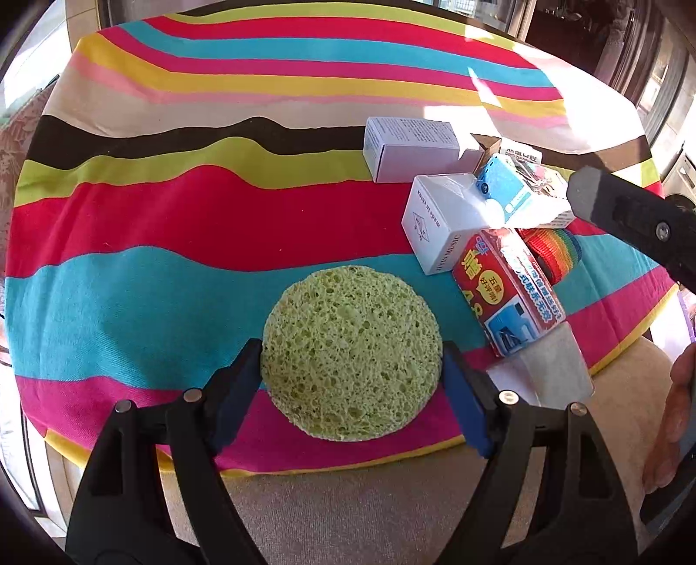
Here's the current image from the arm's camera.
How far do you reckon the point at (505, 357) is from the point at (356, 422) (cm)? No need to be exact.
9 cm
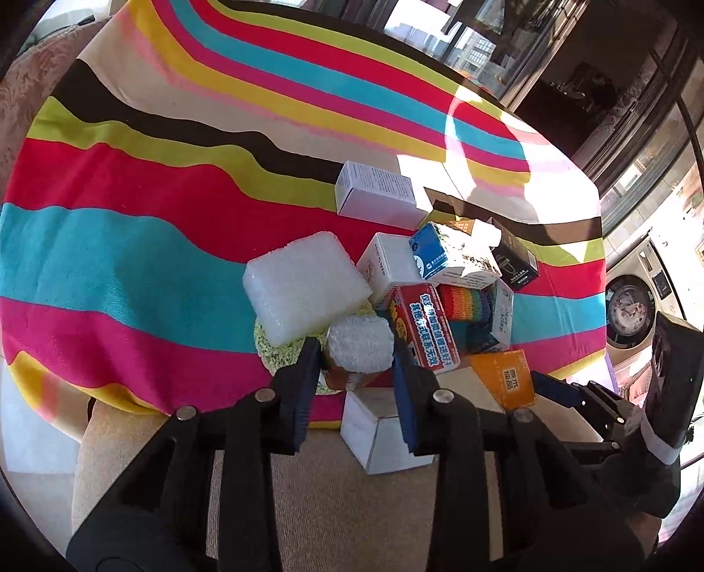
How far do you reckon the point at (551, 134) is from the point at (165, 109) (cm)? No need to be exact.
258 cm
